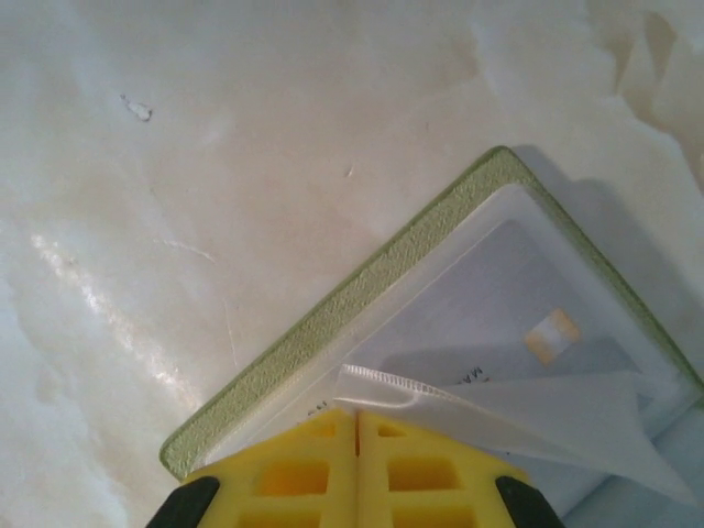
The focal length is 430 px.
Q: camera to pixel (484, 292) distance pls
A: The camera is 9.7 cm from pixel (484, 292).
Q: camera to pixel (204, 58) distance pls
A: The camera is 9.5 cm from pixel (204, 58).
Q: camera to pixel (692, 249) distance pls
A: The camera is 10.4 cm from pixel (692, 249).
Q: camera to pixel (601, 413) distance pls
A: The camera is 10.1 cm from pixel (601, 413).
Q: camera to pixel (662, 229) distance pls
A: The camera is 10.3 cm from pixel (662, 229).
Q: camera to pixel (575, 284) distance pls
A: The camera is 9.8 cm from pixel (575, 284).
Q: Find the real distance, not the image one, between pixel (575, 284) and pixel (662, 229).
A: 2.8 cm
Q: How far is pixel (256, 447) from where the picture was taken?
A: I'd estimate 7.3 cm.
